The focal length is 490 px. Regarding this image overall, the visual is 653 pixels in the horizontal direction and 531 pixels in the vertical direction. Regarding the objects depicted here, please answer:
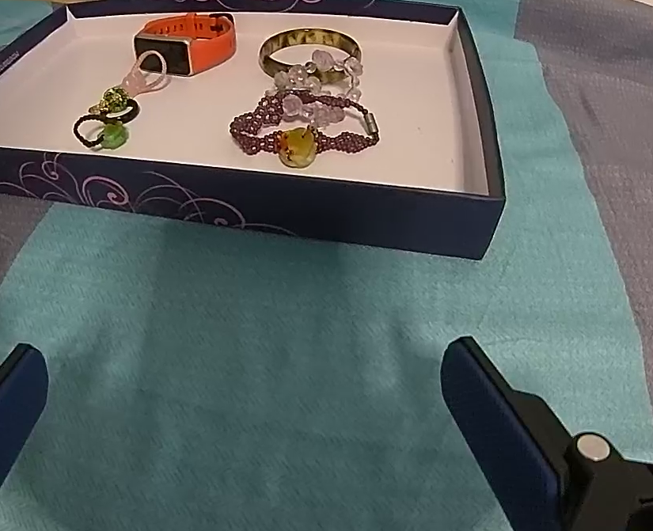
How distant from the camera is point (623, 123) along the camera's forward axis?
246mm

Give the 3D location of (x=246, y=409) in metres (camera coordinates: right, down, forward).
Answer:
(-0.023, 0.045, 0.143)

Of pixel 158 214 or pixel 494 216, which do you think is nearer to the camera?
pixel 494 216

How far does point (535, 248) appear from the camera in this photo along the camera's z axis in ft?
0.61

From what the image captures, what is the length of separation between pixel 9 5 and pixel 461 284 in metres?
0.48

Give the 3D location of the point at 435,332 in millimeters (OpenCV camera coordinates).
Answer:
(38, 23, 163)

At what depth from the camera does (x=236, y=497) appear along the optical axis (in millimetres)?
125

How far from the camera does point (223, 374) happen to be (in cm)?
15.1

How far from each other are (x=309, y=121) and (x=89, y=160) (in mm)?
110

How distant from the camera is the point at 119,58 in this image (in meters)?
0.28

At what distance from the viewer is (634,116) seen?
9.87 inches

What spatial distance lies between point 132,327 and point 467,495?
12.3 centimetres

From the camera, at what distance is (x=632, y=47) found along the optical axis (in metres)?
0.32

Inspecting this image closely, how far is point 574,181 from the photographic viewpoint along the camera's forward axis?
0.21 m

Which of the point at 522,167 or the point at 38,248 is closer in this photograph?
the point at 38,248

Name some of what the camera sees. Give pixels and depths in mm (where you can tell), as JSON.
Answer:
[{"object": "mottled bangle", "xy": [305, 45]}, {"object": "bed", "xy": [279, 416], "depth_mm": 143}, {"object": "dark-blue tray", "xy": [238, 211], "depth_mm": 182}, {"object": "orange band", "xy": [195, 36]}]

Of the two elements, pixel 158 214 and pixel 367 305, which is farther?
pixel 158 214

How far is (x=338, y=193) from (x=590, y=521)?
132mm
